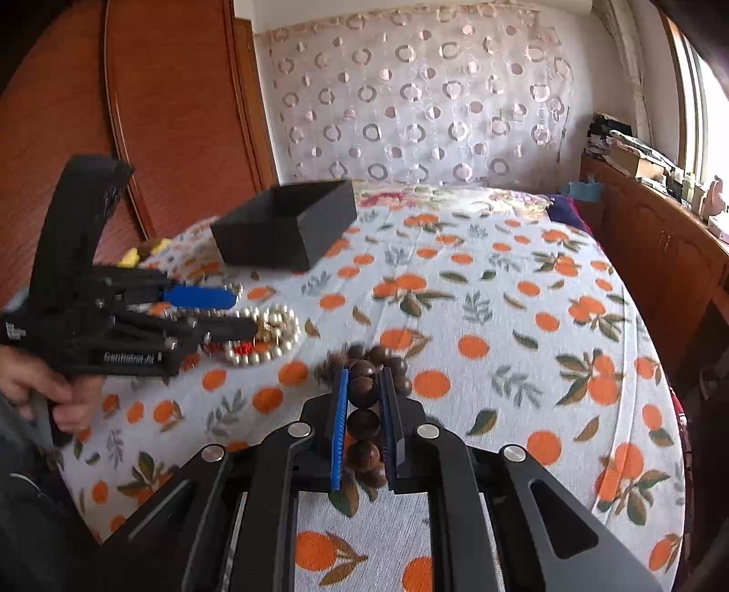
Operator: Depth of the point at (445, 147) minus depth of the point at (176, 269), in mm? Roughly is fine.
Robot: 1397 millimeters
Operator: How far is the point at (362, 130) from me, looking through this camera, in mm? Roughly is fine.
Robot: 1814 millimeters
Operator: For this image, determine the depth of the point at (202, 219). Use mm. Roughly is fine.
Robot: 1014 millimeters
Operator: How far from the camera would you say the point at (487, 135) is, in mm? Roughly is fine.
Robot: 1569 millimeters
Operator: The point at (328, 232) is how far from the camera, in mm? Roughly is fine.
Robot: 285 millimeters
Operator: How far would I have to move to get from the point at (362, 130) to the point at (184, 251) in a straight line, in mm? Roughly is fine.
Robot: 1920 millimeters
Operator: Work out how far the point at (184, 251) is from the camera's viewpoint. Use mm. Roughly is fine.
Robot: 381 millimeters
